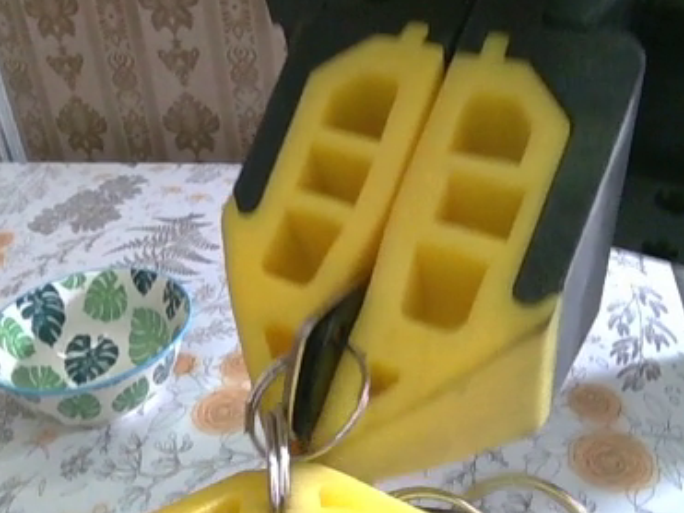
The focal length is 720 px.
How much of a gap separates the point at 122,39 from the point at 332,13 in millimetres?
692

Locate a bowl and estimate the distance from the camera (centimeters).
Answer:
(87,336), 44.7 centimeters

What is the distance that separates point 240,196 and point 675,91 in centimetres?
7.4

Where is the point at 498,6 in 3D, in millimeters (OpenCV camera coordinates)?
(23, -37, 107)

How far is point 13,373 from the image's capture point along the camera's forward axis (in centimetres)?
39.8

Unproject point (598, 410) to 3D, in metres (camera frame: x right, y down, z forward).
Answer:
(0.134, 0.081, 0.394)

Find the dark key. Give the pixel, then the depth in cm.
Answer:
[318, 357], 9.9 cm

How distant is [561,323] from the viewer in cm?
9.6

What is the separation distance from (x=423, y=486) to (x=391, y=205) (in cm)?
27.1

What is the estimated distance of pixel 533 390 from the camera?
0.101 meters

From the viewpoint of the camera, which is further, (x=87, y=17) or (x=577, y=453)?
(x=87, y=17)

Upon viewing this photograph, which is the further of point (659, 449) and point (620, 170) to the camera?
point (659, 449)

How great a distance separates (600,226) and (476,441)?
0.036 m

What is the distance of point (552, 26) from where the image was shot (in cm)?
10.5

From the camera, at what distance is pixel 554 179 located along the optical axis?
0.098m

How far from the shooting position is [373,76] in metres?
0.110

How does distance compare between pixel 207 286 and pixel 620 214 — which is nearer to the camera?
pixel 620 214

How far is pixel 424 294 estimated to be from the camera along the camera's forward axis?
0.104 m

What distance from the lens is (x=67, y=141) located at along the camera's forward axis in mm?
828
